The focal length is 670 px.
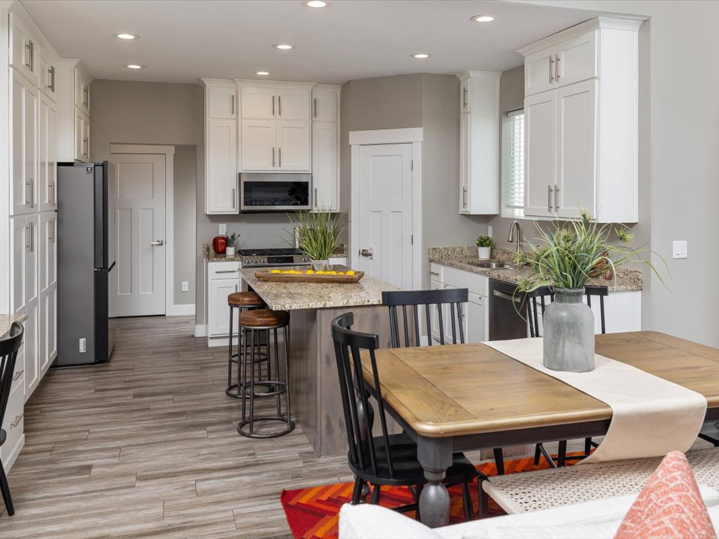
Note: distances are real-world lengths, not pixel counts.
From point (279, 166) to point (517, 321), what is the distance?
9.96ft

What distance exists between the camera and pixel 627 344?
9.08 ft

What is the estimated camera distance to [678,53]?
13.5ft

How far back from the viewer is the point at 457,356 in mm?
2571

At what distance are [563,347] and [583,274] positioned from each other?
0.26 m

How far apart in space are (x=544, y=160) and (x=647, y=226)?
97 centimetres

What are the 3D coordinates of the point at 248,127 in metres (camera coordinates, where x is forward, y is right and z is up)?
(6.50, -1.07, 1.38)

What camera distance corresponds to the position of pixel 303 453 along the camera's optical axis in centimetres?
363

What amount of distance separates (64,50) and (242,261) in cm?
230

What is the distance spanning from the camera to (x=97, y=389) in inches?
194

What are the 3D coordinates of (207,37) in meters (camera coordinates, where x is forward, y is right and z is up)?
(4.80, -1.09, 1.66)

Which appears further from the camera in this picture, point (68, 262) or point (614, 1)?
point (68, 262)

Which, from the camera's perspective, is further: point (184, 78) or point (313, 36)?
point (184, 78)

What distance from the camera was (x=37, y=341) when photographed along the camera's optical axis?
15.0 ft

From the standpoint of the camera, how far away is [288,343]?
4.40 m

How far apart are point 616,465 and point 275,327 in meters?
2.33

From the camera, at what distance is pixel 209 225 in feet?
22.4

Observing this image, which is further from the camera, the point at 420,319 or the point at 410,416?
the point at 420,319

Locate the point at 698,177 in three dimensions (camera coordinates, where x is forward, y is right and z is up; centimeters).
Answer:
(419, 216, 59)

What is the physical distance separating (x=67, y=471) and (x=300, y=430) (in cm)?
127

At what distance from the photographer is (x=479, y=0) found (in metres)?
3.80

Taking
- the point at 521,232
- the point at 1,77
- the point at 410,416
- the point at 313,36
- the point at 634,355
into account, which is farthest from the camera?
the point at 521,232

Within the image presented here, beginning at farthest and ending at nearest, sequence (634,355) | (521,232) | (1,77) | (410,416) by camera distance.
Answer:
(521,232) > (1,77) > (634,355) > (410,416)
